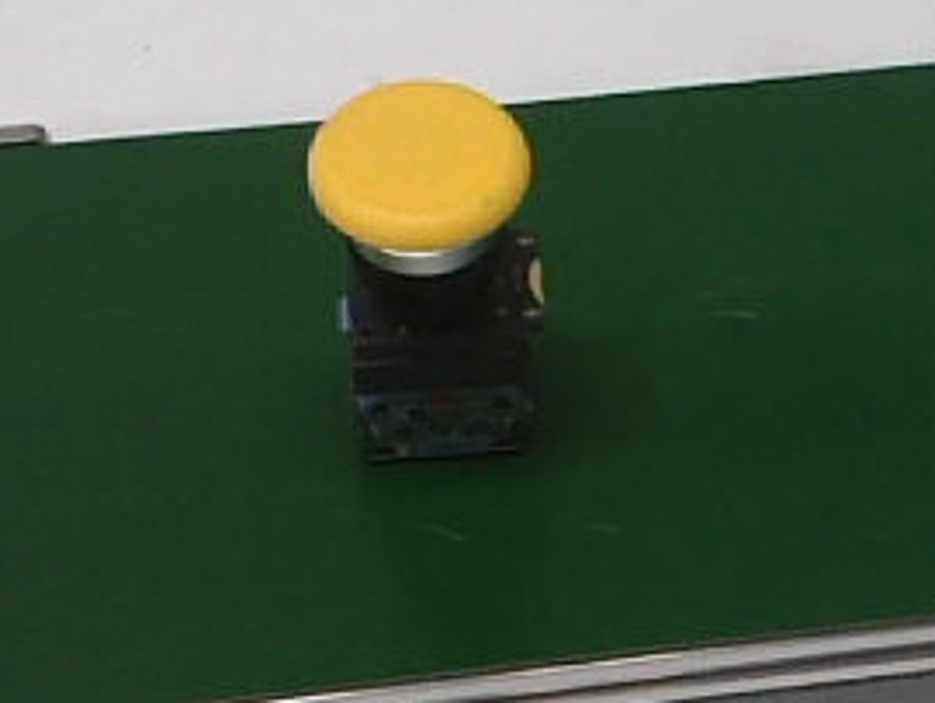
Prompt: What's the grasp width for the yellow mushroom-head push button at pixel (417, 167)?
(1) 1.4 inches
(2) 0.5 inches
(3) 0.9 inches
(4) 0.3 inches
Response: (1) 1.4 inches

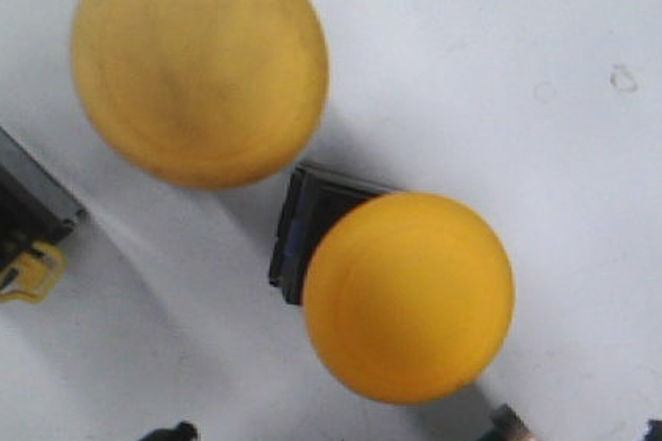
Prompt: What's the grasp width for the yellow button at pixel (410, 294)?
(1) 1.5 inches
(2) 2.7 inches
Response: (1) 1.5 inches

